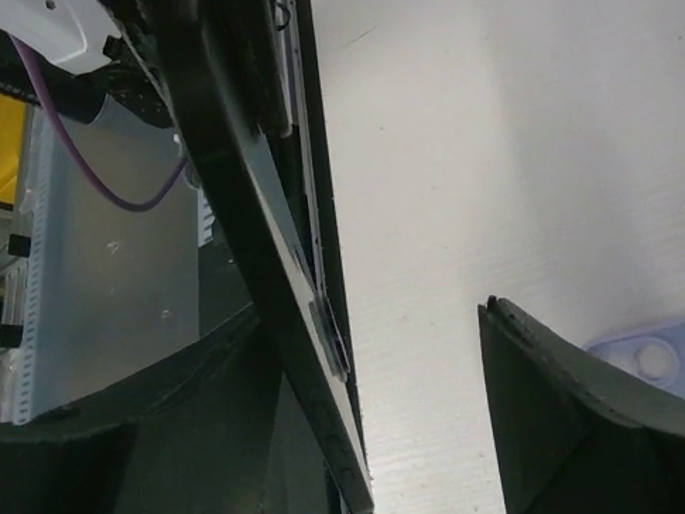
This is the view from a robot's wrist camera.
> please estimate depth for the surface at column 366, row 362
It's about 353 mm away.
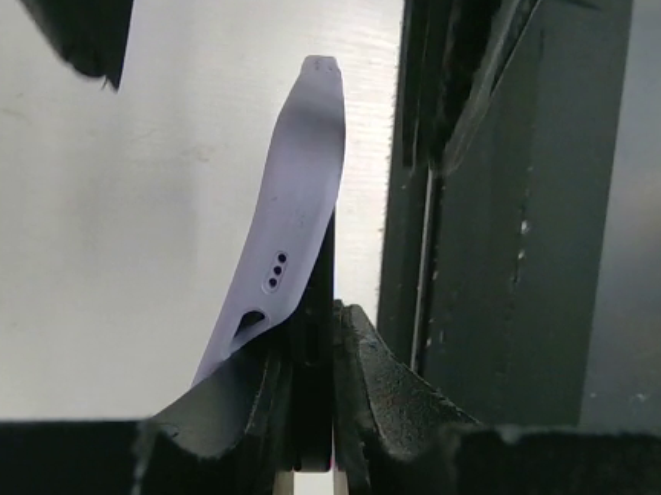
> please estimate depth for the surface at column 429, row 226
It's about 387 mm away.
